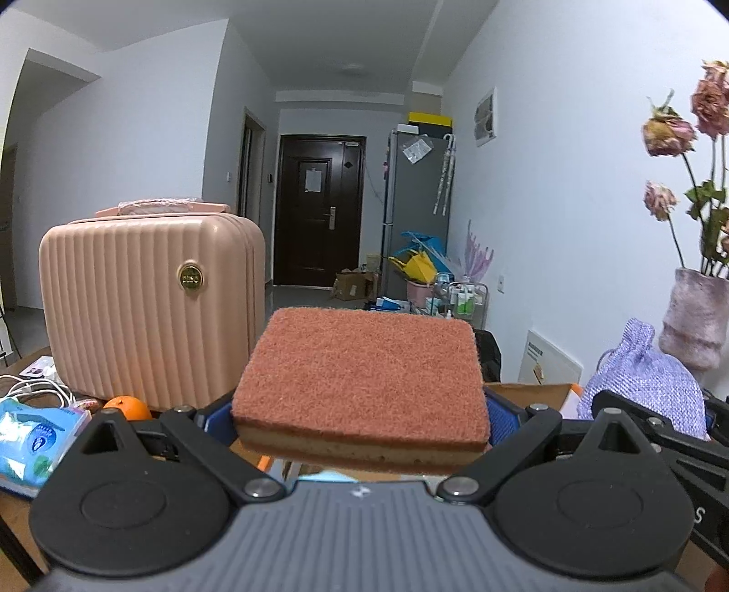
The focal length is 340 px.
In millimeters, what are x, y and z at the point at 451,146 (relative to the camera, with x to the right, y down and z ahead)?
(757, -1347, 2618)

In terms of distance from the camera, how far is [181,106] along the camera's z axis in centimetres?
206.2

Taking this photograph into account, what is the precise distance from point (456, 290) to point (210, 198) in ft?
6.548

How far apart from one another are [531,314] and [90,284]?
1487mm

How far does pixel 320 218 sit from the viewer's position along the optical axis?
446.2 centimetres

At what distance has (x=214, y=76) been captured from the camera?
202.0 cm

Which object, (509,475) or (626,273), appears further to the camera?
(626,273)

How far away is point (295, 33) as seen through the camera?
7.477 feet

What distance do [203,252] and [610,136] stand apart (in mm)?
1147

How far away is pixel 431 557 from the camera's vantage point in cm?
4.1

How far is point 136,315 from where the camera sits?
306 mm

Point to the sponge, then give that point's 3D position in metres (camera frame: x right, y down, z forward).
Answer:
(362, 378), at (0.000, 0.027, 0.123)

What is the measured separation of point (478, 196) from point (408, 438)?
226.6cm

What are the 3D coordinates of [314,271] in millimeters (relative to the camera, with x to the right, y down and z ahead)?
(-663, -465, 4651)

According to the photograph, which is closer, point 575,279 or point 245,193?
point 575,279

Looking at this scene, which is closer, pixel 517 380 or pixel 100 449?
pixel 100 449

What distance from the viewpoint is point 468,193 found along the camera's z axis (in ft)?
7.580

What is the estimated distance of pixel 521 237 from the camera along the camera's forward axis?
148.4 centimetres
